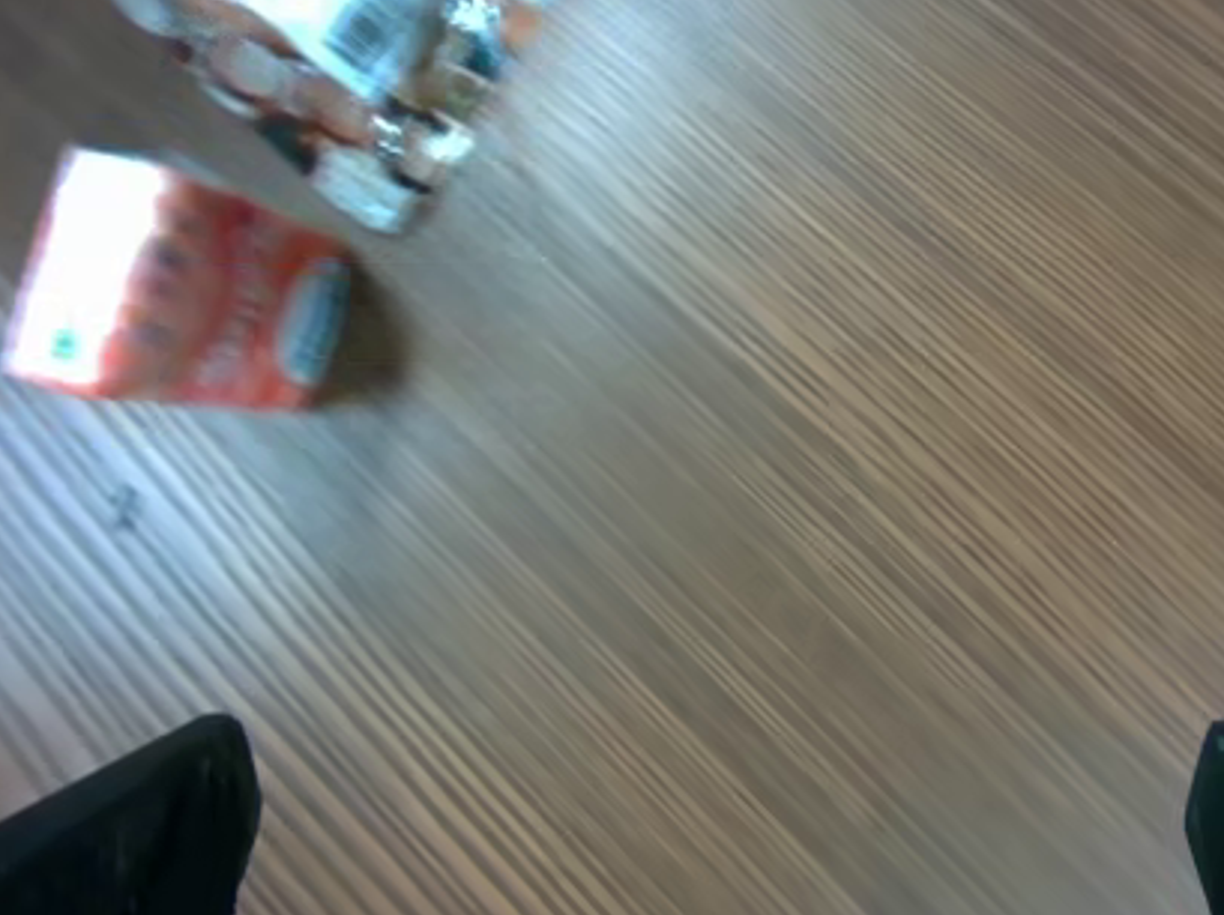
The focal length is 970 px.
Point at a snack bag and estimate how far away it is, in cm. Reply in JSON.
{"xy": [184, 291], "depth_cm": 21.5}
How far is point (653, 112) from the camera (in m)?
0.258
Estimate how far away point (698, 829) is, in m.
0.249
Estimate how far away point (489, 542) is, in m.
0.262
